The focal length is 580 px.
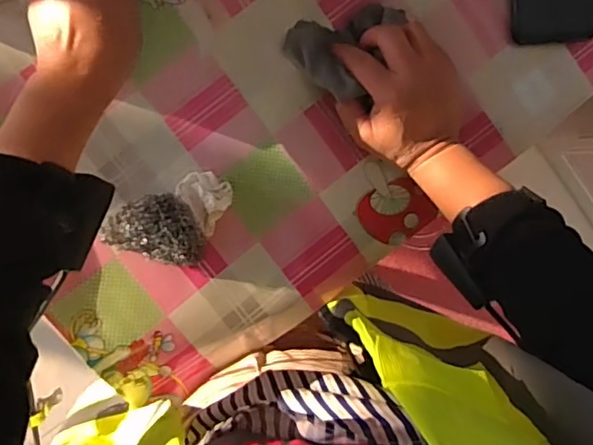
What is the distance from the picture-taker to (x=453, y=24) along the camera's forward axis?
0.522 metres

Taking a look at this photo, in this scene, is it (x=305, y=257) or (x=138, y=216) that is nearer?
(x=138, y=216)

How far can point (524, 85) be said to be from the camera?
0.536 metres

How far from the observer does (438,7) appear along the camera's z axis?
20.47 inches

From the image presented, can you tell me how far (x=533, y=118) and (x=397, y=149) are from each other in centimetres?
15.2

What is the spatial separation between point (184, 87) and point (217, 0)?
3.13 inches

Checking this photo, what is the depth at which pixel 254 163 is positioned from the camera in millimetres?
506

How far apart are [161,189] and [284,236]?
0.116m

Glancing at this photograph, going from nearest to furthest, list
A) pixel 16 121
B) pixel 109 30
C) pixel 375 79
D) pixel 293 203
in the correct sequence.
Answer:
pixel 16 121 → pixel 109 30 → pixel 375 79 → pixel 293 203

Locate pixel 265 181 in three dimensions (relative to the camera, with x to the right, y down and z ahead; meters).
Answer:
(-0.027, -0.036, 0.509)

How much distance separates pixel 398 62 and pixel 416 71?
16 mm

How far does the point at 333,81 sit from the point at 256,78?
7.1 centimetres

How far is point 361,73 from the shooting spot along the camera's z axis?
18.41 inches

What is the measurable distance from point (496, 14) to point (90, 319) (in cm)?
44.8

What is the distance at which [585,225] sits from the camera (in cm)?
127.6

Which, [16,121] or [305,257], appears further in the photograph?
[305,257]

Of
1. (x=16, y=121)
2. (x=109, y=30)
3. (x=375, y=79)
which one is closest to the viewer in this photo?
(x=16, y=121)

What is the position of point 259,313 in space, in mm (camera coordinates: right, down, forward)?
(-33, 82, 519)

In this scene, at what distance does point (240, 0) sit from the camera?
49.7cm

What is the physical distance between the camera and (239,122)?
504 millimetres

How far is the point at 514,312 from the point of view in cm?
41.3

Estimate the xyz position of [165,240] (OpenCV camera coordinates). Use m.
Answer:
(-0.107, 0.015, 0.470)

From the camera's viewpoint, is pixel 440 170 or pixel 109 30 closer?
pixel 109 30
